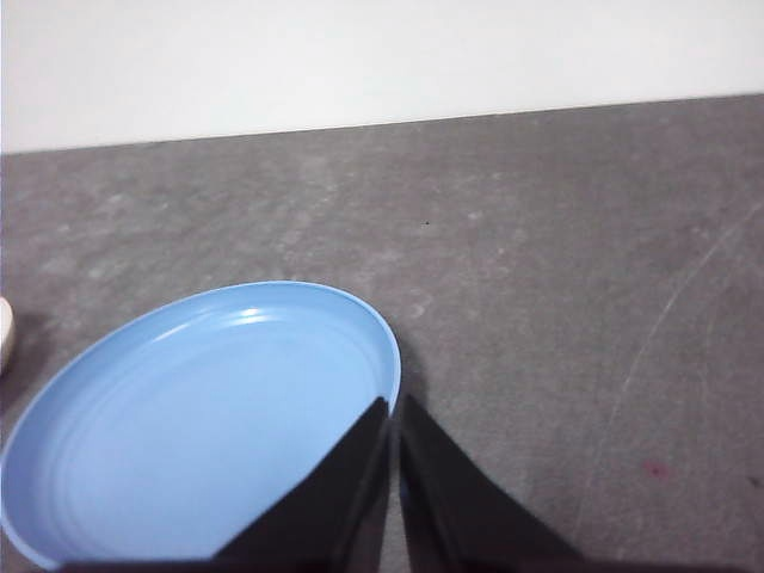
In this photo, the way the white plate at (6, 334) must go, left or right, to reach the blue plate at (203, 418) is right.
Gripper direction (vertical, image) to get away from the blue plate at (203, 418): up.
